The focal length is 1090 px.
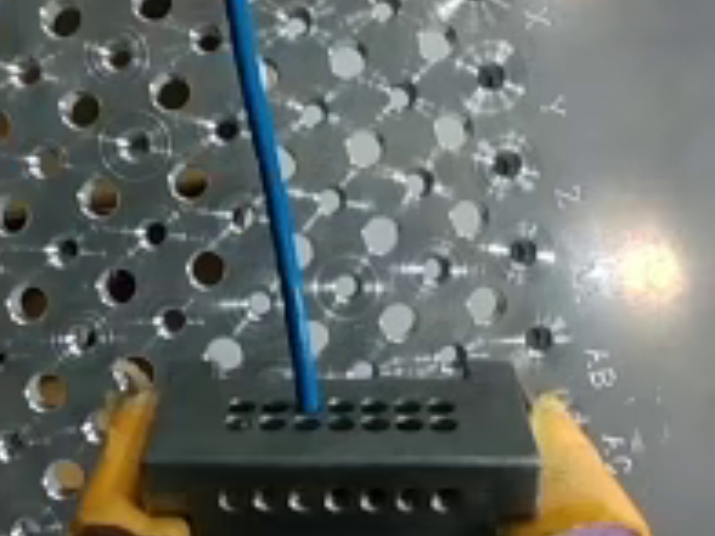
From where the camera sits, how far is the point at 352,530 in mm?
104

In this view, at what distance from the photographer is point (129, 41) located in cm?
24.0

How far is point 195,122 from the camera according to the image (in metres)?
0.24

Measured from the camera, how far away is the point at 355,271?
24.4cm

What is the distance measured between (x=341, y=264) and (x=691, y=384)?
0.275 ft

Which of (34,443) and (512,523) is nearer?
(512,523)

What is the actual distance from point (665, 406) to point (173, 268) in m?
0.12

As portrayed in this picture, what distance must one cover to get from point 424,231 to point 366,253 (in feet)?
0.05

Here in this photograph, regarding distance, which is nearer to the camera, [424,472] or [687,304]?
[424,472]

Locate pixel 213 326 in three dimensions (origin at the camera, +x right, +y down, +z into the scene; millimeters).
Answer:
(-32, 13, 242)

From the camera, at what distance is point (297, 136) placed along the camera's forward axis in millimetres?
243

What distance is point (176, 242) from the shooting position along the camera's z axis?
0.24m

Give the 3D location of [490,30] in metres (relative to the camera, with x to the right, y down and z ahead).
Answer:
(0.029, -0.052, 0.246)

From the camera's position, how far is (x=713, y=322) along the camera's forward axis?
0.822 feet

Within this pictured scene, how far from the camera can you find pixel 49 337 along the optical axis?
0.24m

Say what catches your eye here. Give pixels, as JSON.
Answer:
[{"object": "blue cable", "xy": [268, 151]}, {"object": "connector", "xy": [341, 443]}]

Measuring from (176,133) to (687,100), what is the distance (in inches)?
4.49

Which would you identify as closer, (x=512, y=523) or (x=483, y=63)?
(x=512, y=523)
